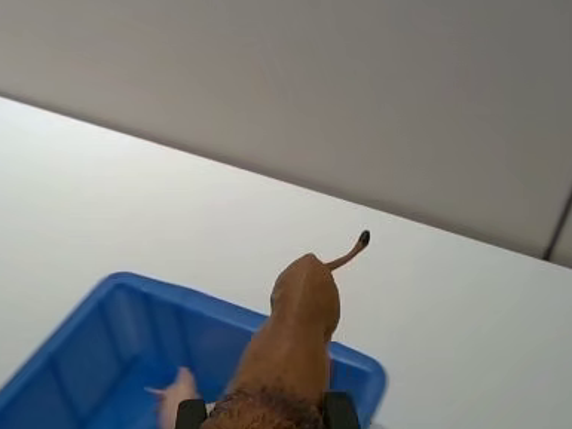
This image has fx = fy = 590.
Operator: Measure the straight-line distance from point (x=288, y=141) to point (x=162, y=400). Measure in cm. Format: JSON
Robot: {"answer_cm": 27.6}
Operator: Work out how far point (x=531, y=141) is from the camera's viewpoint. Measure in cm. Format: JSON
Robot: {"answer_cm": 43.2}
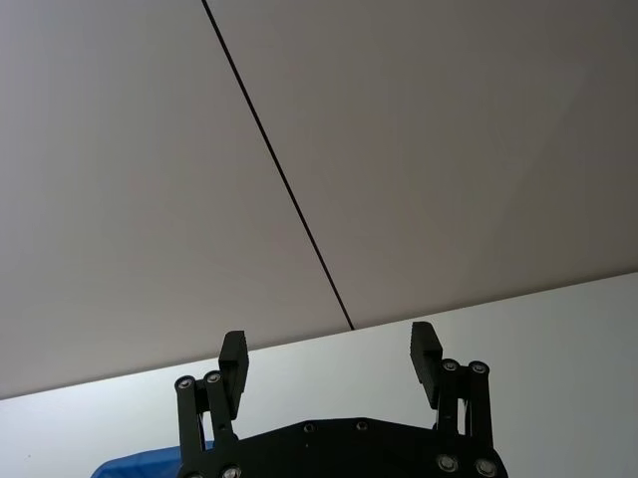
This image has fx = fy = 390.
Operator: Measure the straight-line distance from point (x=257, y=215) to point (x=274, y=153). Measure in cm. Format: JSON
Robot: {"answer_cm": 8.6}
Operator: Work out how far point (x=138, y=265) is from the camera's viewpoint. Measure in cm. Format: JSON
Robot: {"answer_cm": 57.4}
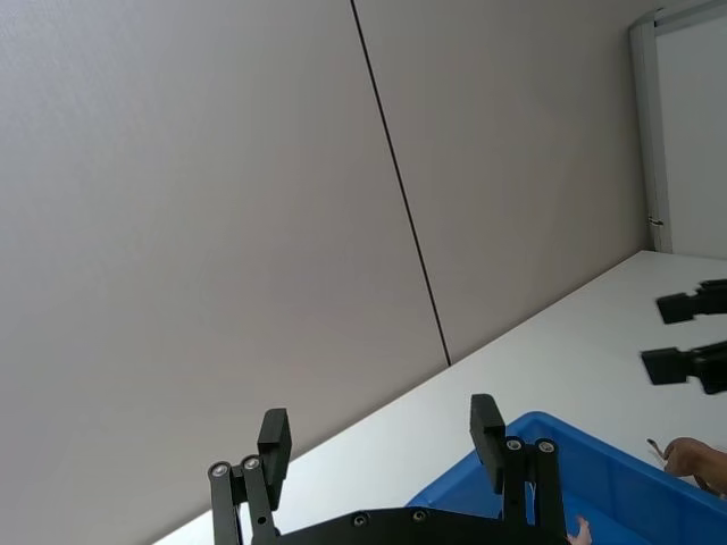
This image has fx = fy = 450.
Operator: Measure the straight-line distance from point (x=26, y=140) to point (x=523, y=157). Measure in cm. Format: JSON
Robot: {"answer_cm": 56.5}
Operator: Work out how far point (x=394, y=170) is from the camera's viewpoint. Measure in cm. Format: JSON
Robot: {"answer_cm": 53.7}
